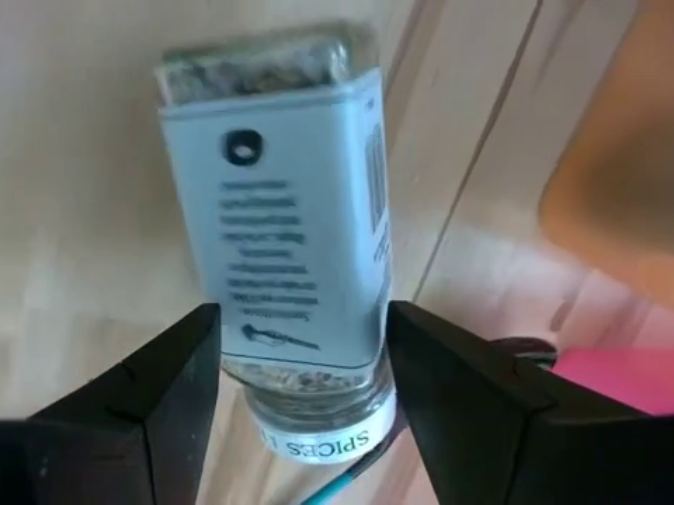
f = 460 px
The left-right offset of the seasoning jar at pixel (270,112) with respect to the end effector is 1 cm to the left.
